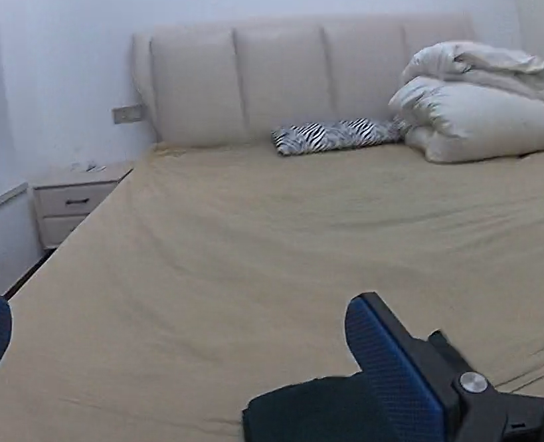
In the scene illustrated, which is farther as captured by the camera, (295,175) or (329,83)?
(329,83)

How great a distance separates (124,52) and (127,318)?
5.549ft

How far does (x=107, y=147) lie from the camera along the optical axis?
1963 millimetres

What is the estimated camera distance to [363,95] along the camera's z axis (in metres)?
1.924

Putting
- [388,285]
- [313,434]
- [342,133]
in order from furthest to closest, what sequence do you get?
[342,133], [388,285], [313,434]

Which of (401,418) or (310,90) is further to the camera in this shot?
(310,90)

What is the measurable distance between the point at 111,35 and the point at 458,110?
1.641 meters

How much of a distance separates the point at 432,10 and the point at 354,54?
0.634 m

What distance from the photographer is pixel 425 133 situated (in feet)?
4.924

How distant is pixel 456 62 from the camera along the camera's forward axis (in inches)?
51.56

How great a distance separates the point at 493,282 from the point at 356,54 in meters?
1.559

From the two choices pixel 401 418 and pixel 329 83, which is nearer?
pixel 401 418

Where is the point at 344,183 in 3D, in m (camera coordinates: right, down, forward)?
(0.218, -0.106, 1.209)

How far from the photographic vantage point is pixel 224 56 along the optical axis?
1773 millimetres

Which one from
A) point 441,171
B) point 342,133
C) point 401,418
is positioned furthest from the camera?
point 342,133

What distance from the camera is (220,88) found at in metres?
1.809

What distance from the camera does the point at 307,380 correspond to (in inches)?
17.28

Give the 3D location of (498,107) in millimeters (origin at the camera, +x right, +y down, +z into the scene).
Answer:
(830, -360, 1256)

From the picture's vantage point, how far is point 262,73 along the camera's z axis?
5.969 ft

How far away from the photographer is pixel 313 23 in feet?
5.943

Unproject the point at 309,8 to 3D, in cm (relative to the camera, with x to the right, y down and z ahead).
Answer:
(23.8, -105.9, 188.2)

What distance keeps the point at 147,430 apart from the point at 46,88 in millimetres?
2008

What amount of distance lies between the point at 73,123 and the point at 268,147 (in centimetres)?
102.5
